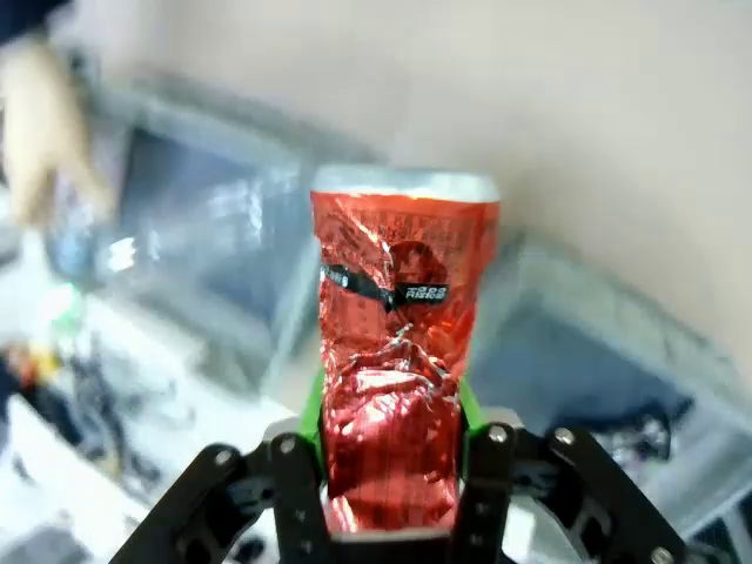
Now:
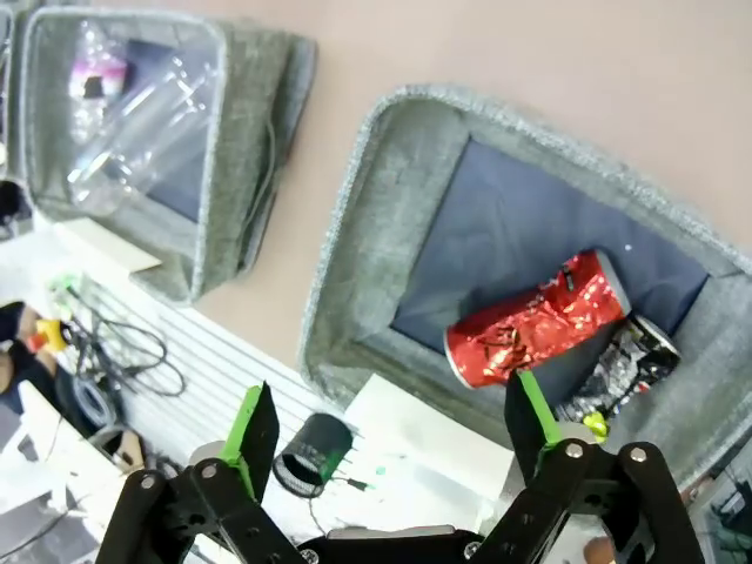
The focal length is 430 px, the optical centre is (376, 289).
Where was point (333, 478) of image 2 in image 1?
hidden
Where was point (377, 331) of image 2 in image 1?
hidden
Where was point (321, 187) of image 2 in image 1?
hidden
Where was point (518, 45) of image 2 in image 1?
[586, 189]
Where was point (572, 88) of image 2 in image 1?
[624, 235]
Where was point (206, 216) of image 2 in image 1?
[286, 342]
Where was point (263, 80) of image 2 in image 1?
hidden
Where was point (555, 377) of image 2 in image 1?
hidden
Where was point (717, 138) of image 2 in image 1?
[732, 282]
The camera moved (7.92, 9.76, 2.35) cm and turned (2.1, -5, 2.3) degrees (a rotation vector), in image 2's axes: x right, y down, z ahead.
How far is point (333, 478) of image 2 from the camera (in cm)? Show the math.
Same point in image 1: hidden, so can't triangulate
Depth: about 62.2 cm
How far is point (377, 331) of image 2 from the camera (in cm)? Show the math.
Same point in image 1: hidden, so can't triangulate
Depth: about 34.8 cm
